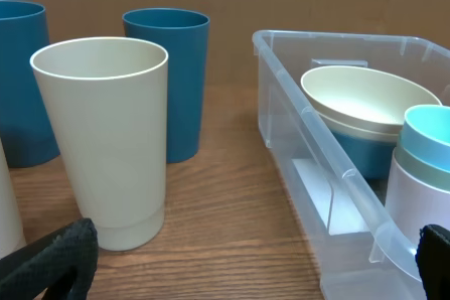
Question: Relative to the container at 339,36, is the camera's pointing error a leftward one?
[a] yes
[b] no
Answer: a

Question: From the camera's view, to sweep the cream cup away from the gripper, do you sweep to the right?
[a] yes
[b] no
Answer: b

